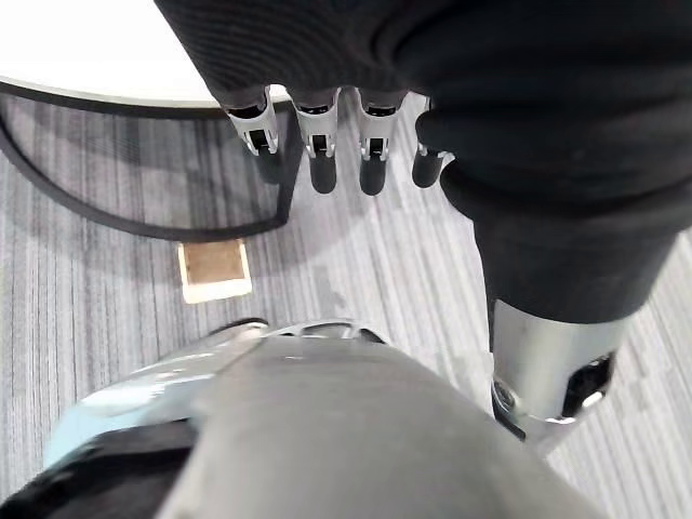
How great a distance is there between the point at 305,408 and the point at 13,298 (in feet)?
1.984

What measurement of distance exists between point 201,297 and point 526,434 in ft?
1.759

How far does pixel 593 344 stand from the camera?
0.066 metres

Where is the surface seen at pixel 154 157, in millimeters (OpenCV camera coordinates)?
(-343, -191, 549)

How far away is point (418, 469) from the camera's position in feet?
0.247

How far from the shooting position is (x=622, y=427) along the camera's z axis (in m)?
0.712

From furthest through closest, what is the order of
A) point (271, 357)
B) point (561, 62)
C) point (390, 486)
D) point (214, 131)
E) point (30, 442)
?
point (214, 131), point (30, 442), point (271, 357), point (390, 486), point (561, 62)

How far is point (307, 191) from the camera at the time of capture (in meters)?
0.620

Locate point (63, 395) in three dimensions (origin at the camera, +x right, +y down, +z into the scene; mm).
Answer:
(-412, 175, 452)

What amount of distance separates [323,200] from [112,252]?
14.00 inches

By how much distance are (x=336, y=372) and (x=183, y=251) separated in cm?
49.7

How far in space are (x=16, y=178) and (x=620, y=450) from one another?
1.227m

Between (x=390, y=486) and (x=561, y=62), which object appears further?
(x=390, y=486)

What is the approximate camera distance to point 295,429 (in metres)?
0.086

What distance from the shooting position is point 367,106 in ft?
0.479

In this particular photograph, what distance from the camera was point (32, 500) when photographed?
84mm

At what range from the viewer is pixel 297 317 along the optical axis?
1.834 ft

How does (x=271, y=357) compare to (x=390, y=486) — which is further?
(x=271, y=357)

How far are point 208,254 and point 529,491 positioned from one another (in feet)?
1.811

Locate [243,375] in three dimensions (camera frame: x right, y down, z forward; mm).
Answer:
(-47, 43, 134)

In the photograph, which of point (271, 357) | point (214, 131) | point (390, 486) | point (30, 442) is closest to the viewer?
point (390, 486)

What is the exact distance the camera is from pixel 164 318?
0.508 meters

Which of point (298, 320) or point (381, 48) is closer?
point (381, 48)
